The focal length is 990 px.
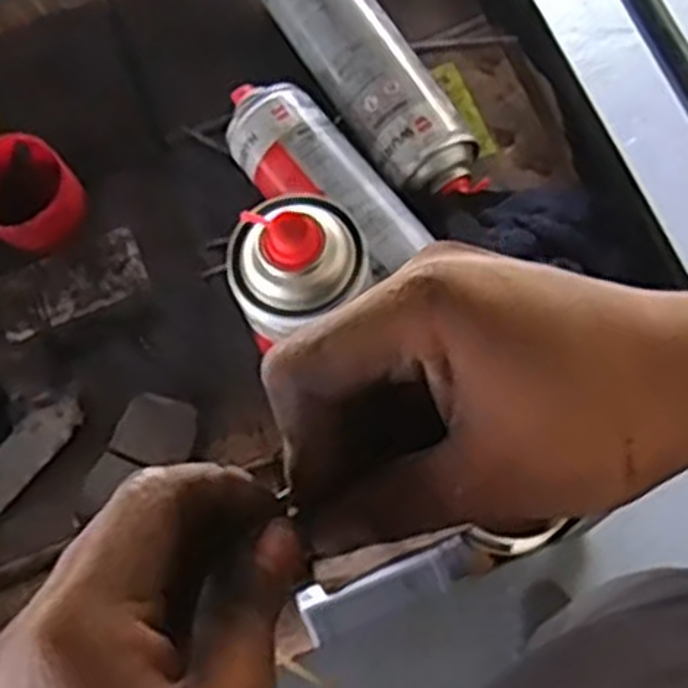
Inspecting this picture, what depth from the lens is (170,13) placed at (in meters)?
0.717

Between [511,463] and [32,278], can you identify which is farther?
[32,278]

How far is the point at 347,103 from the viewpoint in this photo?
64.3cm

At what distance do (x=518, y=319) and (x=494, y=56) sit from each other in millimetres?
468

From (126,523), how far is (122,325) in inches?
16.40

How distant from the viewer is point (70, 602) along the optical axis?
0.795 ft

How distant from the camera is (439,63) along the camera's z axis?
690 mm

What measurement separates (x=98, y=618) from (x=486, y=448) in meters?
0.104

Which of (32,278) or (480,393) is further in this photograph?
(32,278)

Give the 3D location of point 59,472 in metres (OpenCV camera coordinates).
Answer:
(-0.175, 0.078, 0.633)

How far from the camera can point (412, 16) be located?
0.702 m

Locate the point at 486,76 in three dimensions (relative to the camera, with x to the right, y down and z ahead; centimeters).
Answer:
(10.0, -18.7, 67.8)

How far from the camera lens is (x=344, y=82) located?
2.108ft

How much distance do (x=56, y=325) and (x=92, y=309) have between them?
0.085 ft

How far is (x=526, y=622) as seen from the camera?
1.269m

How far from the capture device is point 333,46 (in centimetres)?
64.7

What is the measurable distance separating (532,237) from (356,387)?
1.245 feet

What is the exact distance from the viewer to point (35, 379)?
65.4 centimetres

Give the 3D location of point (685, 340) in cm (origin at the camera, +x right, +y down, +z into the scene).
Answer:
(9.2, -0.1, 26.3)

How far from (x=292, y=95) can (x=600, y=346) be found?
0.427 m
